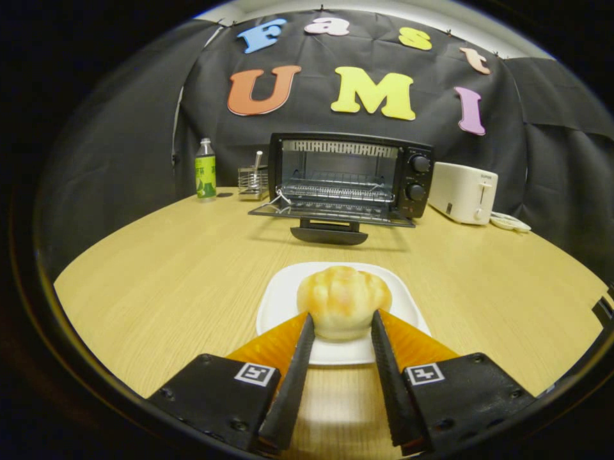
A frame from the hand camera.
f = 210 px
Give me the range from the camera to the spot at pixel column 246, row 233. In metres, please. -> around 0.353 m
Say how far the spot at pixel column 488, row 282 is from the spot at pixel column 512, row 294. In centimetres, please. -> around 4.9 cm
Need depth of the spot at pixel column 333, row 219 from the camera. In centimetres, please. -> around 28.9 cm
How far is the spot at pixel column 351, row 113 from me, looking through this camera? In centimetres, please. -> around 67.2 cm
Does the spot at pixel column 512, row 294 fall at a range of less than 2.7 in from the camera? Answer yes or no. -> no
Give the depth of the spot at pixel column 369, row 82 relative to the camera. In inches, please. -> around 24.2 in
